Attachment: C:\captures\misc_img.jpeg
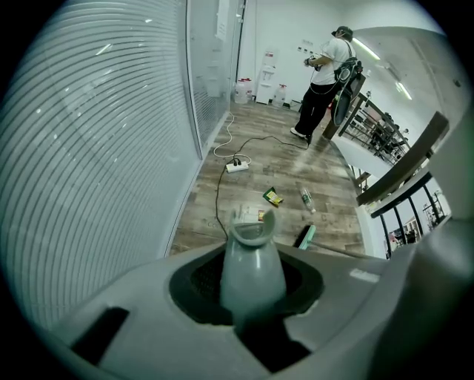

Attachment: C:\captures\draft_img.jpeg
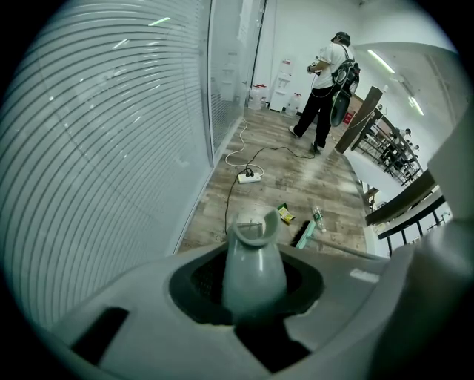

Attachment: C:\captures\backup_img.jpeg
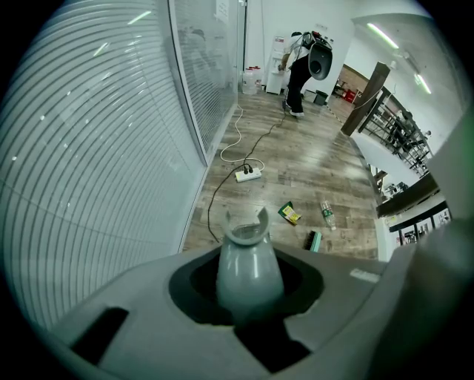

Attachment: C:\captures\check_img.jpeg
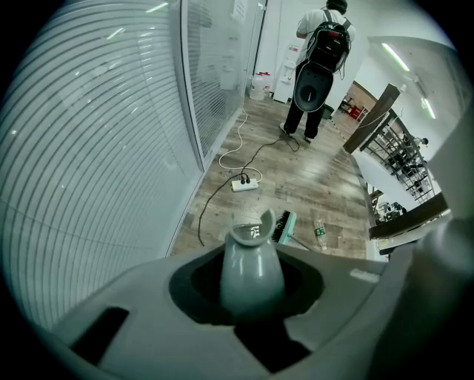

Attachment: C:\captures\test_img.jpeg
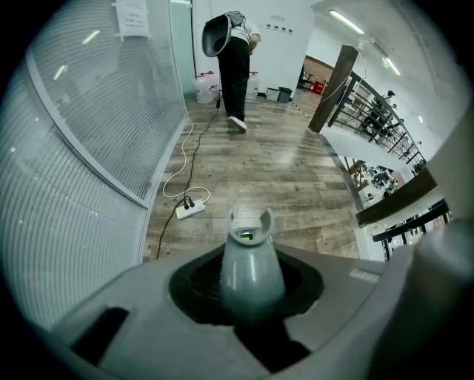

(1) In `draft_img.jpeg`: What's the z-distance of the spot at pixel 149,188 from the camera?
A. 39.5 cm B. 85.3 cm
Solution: A.
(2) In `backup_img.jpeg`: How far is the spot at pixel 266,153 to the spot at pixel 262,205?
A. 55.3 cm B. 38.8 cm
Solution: A.
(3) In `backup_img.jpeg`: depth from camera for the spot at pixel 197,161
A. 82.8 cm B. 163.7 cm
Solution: A.
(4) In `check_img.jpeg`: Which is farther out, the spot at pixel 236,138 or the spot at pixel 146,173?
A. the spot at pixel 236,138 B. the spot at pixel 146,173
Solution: A.
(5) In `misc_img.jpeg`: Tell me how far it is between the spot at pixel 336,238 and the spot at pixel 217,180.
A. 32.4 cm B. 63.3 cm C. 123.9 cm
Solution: C.
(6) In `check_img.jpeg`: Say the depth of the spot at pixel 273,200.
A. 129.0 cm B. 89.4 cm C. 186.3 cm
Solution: B.
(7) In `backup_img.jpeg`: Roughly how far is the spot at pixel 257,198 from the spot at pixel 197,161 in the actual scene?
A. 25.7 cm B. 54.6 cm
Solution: B.
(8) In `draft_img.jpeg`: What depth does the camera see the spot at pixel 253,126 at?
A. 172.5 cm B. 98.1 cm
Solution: A.
